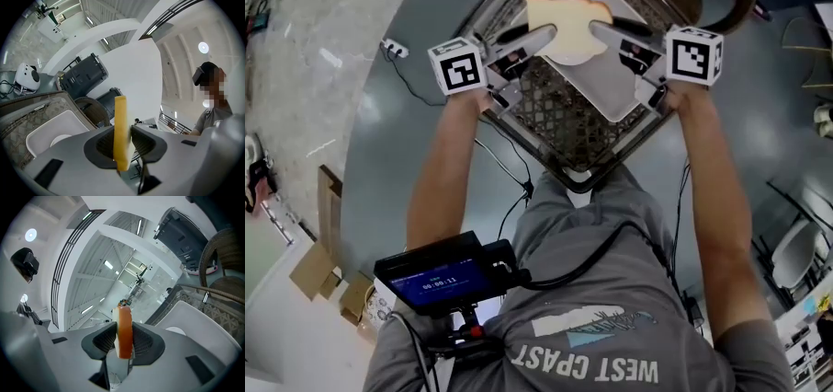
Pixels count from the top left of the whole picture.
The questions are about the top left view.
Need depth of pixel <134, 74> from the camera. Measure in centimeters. 139.7 cm
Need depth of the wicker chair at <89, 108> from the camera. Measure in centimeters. 62.6 cm
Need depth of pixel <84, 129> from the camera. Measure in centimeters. 22.4 cm
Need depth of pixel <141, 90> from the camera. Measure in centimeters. 148.3 cm
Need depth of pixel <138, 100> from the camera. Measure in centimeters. 150.8 cm
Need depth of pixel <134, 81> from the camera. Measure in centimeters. 142.5 cm
